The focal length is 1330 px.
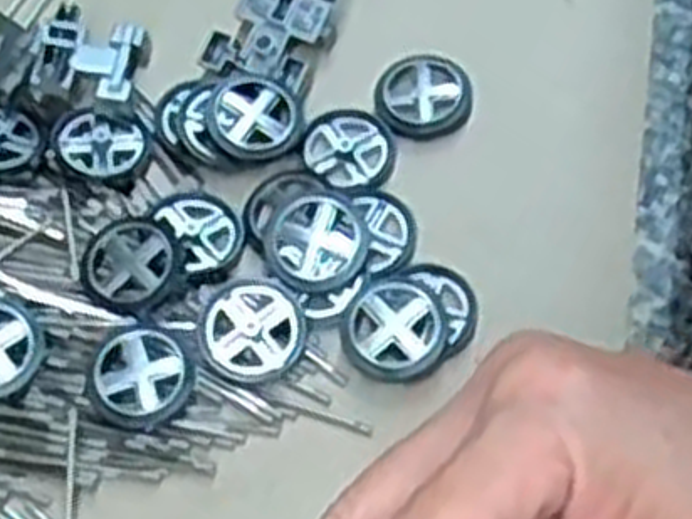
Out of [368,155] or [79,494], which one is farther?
[368,155]

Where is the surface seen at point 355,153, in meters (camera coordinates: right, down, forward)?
(0.003, -0.030, 0.377)

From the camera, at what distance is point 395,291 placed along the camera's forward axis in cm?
34.5

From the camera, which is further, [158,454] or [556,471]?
[158,454]

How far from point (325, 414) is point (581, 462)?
0.12 m

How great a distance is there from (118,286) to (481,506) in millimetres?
153

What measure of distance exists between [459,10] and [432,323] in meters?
0.11

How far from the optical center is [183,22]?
1.320 ft

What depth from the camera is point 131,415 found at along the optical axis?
334mm

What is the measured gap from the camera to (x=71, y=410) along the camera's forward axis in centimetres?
33.8

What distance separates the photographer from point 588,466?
0.23 metres

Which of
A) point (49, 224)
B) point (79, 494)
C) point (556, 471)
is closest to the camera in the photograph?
point (556, 471)

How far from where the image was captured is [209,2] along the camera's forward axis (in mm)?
404

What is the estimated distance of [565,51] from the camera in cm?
39.6

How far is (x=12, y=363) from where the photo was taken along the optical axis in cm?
34.2

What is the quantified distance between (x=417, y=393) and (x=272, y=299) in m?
0.04

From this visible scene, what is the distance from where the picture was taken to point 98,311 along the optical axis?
1.154 feet

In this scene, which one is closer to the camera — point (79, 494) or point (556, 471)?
point (556, 471)

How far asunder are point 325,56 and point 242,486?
13.4 centimetres

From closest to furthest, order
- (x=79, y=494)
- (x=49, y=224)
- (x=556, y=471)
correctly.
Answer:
(x=556, y=471) → (x=79, y=494) → (x=49, y=224)

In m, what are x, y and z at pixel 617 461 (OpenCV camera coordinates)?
(0.046, 0.034, 0.227)

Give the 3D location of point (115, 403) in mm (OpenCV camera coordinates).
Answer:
(-58, 36, 335)

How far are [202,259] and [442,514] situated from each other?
147 mm
